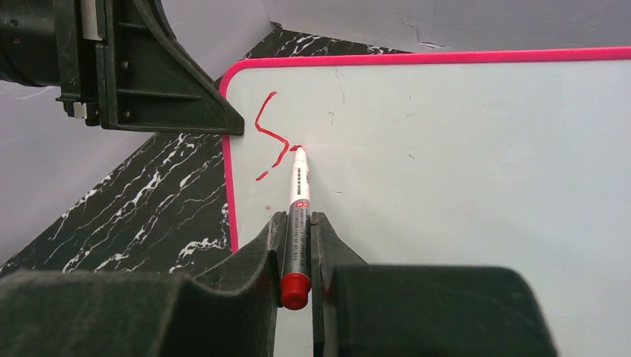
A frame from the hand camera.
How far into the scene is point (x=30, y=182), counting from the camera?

49.3 cm

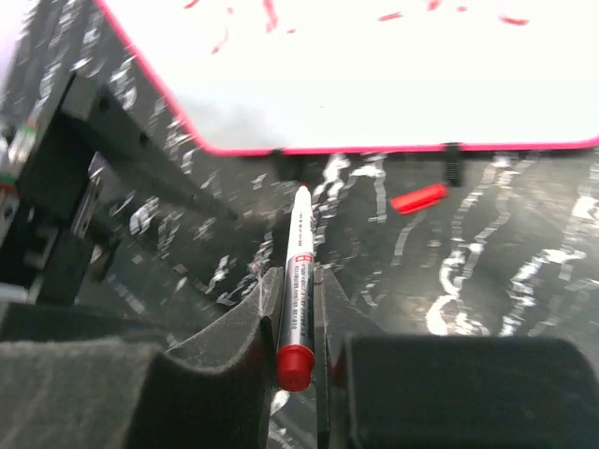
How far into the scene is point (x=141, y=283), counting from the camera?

48.8 cm

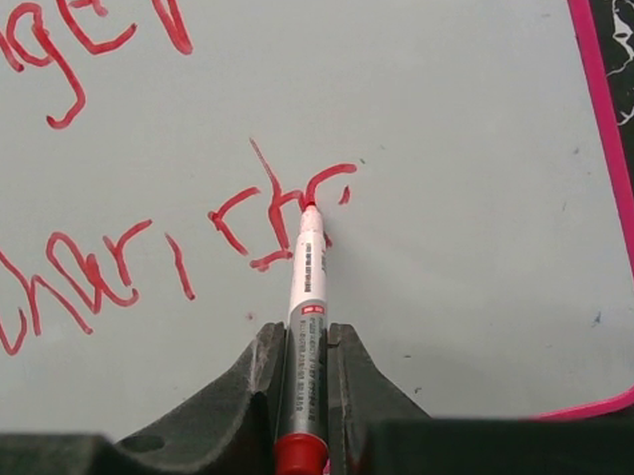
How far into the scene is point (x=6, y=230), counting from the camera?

25.4 cm

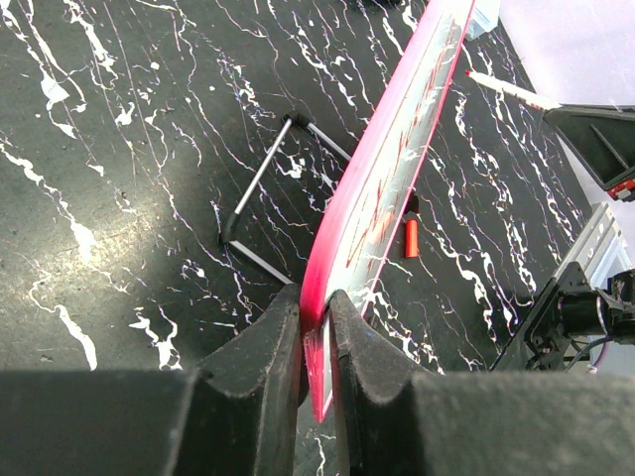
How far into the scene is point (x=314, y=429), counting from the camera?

35.9 cm

